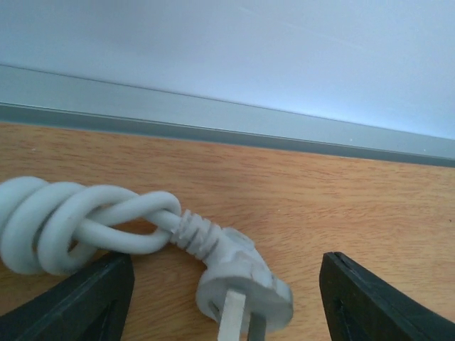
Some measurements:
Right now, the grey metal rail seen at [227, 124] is 8.5 centimeters from the gripper tips.
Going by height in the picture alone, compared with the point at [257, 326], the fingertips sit higher.
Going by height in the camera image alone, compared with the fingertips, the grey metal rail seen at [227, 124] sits higher.
